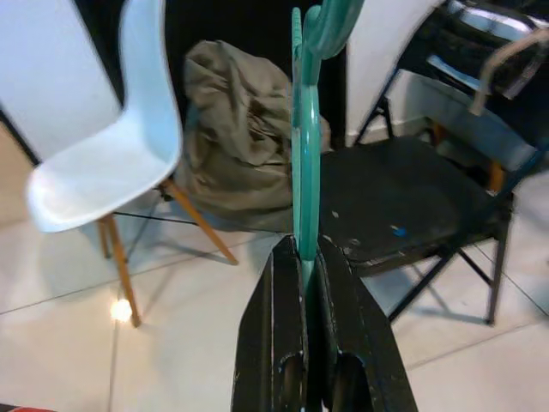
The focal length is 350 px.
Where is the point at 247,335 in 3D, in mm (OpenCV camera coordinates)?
(-5, 27, 71)

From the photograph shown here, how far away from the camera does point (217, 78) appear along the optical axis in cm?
100.1

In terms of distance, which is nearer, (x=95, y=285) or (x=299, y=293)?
(x=299, y=293)

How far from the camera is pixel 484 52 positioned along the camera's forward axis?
1.812 feet

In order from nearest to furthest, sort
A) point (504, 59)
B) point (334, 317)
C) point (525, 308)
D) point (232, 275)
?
point (334, 317)
point (504, 59)
point (525, 308)
point (232, 275)

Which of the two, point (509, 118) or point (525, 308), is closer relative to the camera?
point (509, 118)

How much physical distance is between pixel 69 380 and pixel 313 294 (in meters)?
1.043

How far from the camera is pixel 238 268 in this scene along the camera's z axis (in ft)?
3.476

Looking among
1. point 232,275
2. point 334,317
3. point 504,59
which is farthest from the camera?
point 232,275

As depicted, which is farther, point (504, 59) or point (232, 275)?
point (232, 275)

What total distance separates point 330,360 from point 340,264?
0.023 m

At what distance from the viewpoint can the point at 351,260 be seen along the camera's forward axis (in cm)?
61.8

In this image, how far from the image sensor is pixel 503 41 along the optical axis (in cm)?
53.7

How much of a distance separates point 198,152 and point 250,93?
232 mm

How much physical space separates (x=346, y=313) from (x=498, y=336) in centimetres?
91.0

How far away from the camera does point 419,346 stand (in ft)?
2.660

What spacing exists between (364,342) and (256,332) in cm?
2.1

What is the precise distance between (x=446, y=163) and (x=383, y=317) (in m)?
0.804

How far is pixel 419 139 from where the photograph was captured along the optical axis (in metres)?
0.855

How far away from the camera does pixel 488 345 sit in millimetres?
776

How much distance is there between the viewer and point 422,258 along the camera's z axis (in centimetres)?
62.2

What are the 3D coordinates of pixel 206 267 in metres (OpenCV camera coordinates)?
(-0.209, 0.208, 1.083)

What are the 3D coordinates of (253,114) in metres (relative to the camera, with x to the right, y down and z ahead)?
(-0.056, -0.241, 0.980)
